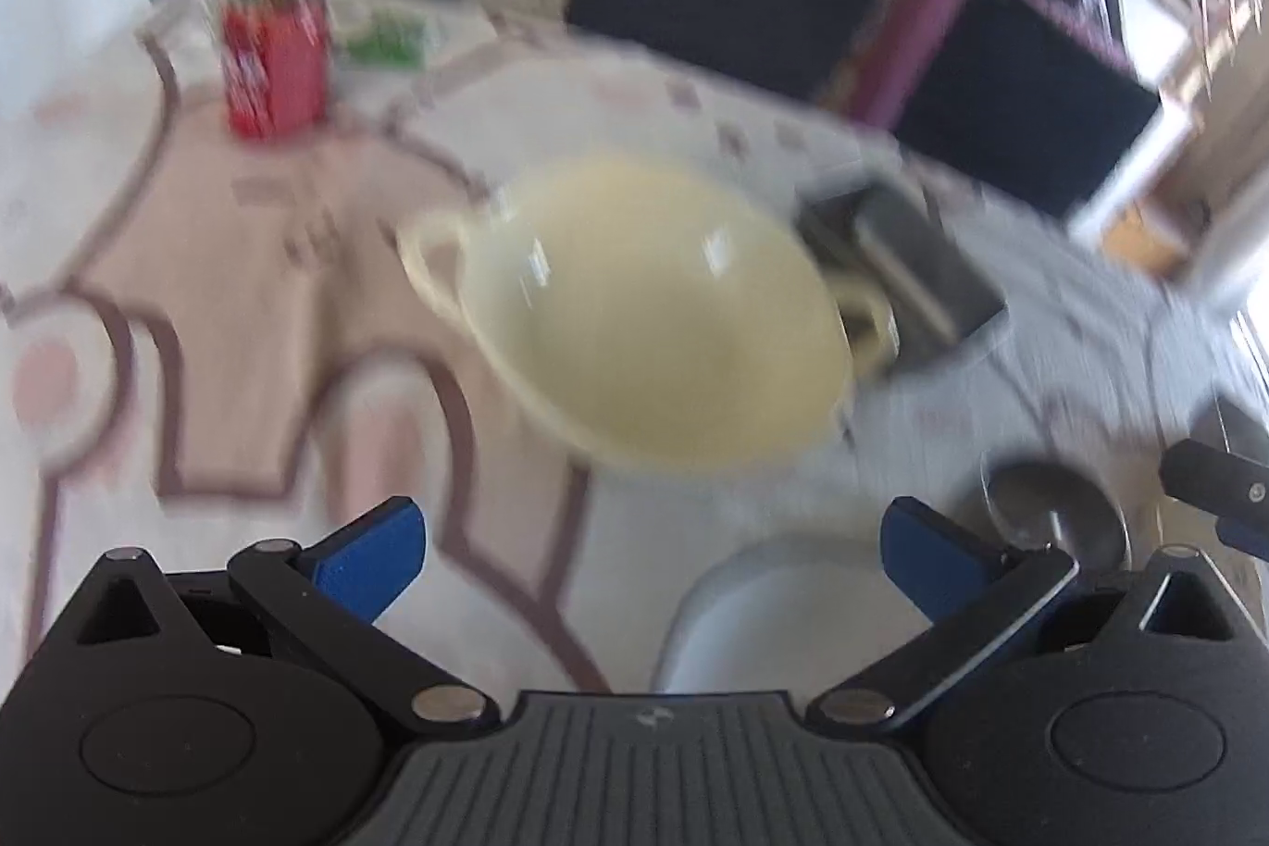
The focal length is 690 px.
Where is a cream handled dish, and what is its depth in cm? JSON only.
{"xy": [662, 324], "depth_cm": 36.7}
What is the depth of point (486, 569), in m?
0.26
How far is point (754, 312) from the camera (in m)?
0.36
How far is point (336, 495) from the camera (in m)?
0.26
